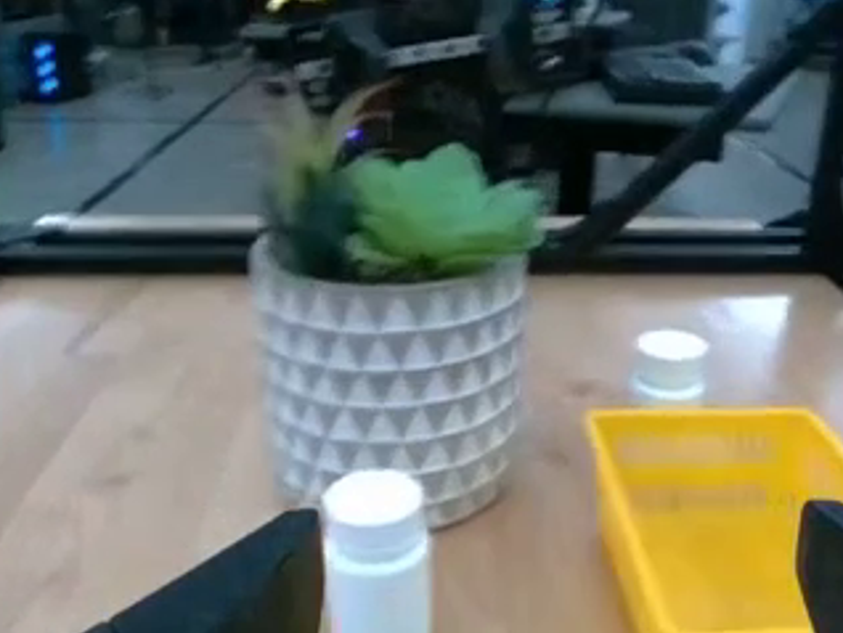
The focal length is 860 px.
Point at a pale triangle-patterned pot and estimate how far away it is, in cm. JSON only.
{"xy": [391, 356], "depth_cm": 37.1}
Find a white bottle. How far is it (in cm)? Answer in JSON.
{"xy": [372, 504], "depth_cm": 31.7}
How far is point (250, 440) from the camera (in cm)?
49.5
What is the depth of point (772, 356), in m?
0.613
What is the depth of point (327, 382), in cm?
38.2
